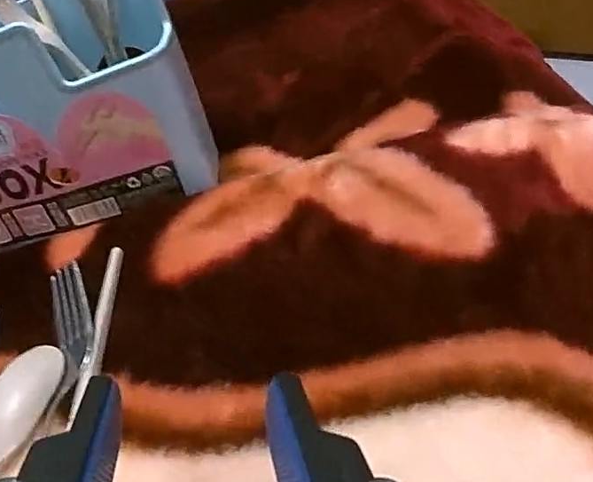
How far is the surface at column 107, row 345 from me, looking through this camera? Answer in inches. It's about 7.8 inches away.
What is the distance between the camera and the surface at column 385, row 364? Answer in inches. 6.6 inches.
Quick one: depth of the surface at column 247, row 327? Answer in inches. Close to 7.4 inches.
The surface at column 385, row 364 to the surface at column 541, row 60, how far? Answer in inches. Somewhere around 8.2 inches.
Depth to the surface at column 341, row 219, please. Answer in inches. About 8.5 inches from the camera.
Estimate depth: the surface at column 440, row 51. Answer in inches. It's about 11.3 inches away.
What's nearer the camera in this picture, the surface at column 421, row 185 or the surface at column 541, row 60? The closer one is the surface at column 421, row 185.
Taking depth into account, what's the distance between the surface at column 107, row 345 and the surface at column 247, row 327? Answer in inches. Roughly 2.2 inches.
